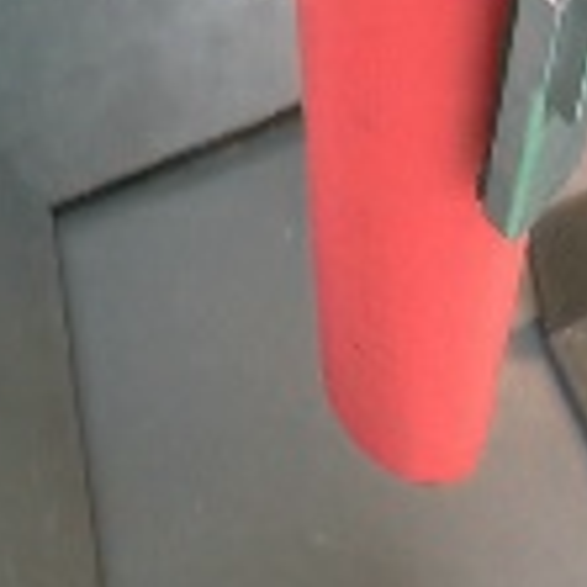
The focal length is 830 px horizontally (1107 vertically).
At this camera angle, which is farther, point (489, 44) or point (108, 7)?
point (108, 7)

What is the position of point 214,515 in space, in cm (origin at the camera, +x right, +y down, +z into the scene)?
(-3.3, 7.0, 35.6)

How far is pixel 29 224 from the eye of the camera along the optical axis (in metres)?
0.415

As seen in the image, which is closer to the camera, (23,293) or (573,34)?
(573,34)

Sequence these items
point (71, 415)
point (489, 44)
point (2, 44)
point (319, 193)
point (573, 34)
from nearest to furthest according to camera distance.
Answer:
point (573, 34)
point (489, 44)
point (319, 193)
point (71, 415)
point (2, 44)

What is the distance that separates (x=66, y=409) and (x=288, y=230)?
12.3 centimetres

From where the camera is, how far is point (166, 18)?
43.0 cm

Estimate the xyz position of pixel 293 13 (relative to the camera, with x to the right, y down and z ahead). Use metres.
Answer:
(0.000, -0.112, 0.437)

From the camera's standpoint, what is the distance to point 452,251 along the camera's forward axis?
0.579ft

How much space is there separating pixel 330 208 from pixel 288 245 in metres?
0.227

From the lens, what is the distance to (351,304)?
0.200m

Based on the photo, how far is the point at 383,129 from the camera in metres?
0.160

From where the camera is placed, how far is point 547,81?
124 mm

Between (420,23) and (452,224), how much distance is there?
0.041 metres

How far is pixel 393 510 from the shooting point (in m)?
0.347

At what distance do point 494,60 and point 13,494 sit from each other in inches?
10.01

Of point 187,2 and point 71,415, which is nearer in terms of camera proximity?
point 71,415

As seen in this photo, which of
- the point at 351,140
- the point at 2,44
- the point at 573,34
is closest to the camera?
the point at 573,34

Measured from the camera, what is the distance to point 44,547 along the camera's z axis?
0.333 m

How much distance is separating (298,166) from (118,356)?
11.7 centimetres

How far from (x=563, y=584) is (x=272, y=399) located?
5.35 inches

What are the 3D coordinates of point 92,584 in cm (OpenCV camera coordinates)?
(-7.9, 8.6, 33.9)

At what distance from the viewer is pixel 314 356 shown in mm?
384
